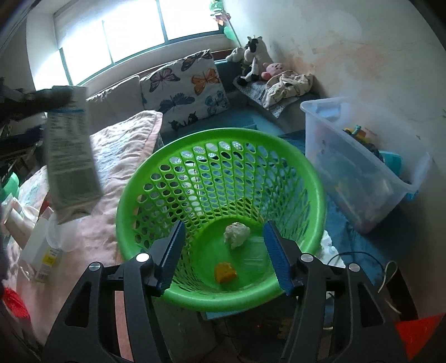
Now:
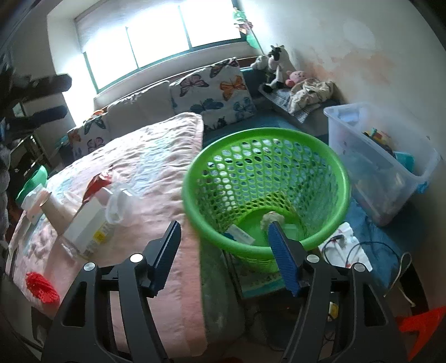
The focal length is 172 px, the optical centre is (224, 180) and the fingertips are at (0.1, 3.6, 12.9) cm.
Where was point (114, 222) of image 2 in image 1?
[57, 247]
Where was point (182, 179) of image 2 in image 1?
[120, 197]
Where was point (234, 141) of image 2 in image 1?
[185, 147]
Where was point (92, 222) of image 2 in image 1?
[43, 244]
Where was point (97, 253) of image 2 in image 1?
[50, 275]
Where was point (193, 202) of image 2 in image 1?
[126, 228]
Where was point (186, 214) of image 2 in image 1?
[118, 243]
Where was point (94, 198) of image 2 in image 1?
[43, 218]
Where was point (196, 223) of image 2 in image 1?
[125, 257]
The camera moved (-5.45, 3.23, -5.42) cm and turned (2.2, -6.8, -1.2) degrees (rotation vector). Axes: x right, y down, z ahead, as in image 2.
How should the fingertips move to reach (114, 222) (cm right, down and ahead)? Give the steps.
Same point in image 1: (57, 247)
Lens distortion: too large to triangulate
Depth by eye: about 21.3 cm
Right of the camera: about -16.5 cm
Down from the camera: about 6.4 cm
From the fingertips = (right, down, depth) - fingertips = (-16.5, 6.4, 21.3) - (0.1, 3.6, 12.9) = (-16.6, 2.8, 8.4) cm
Between the fingers? no
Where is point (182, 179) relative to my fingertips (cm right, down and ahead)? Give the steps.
Same point in image 1: (120, 197)
Lens distortion: too large to triangulate
Depth by eye: about 29.4 cm
Right of the camera: about -7.4 cm
Down from the camera: about -0.1 cm
From the fingertips = (right, down, depth) - fingertips = (-7.4, -0.1, 29.4) - (0.1, 3.6, 12.9) = (-7.5, -3.7, 16.5) cm
Between the fingers? no
